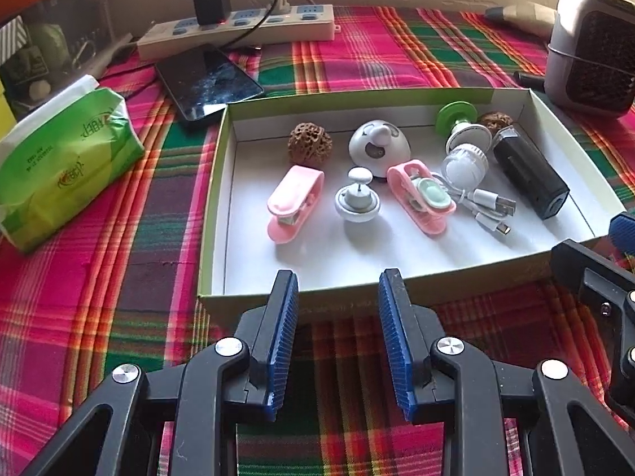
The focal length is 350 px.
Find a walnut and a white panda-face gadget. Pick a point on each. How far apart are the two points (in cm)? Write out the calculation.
Walnut: at (310, 144), depth ≈ 21.3 cm
White panda-face gadget: at (377, 147), depth ≈ 21.8 cm
Difference in the image plane ≈ 4.2 cm
Depth difference = 21.8 − 21.3 = 0.5 cm
Straight-line distance = √(difference in the image plane² + depth difference²) = √(4.2² + 0.5²) = 4.2 cm
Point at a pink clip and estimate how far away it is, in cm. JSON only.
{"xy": [294, 203], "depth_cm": 17.9}
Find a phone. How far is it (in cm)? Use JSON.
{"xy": [208, 82], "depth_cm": 30.2}
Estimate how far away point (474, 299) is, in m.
0.167
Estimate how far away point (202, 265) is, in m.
0.141
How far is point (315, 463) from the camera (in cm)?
11.4
